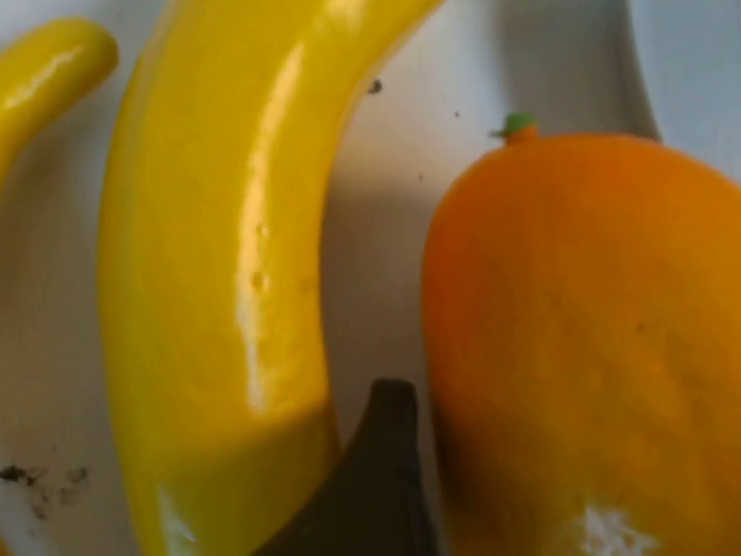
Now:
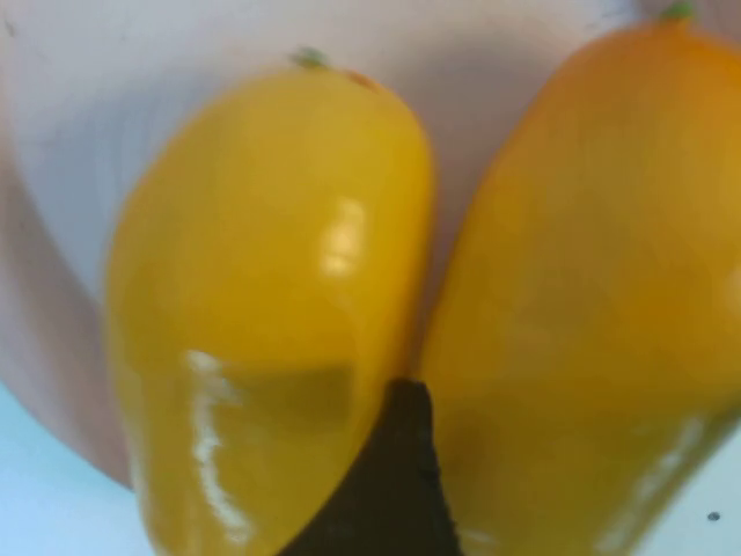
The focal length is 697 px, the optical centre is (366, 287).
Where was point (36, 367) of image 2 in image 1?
out of view
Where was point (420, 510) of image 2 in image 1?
on the gripper
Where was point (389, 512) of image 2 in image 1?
on the gripper
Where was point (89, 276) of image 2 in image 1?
out of view
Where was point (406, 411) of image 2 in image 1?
on the gripper
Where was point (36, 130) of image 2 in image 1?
out of view
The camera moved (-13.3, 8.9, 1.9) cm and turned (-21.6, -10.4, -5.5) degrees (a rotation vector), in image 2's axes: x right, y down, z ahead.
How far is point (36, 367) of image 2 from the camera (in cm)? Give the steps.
Same point in image 1: out of view, so can't triangulate
Depth ≈ 18.4 cm
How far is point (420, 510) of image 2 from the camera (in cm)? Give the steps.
Same point in image 1: it moves with the camera, so can't triangulate
Depth ≈ 7.2 cm
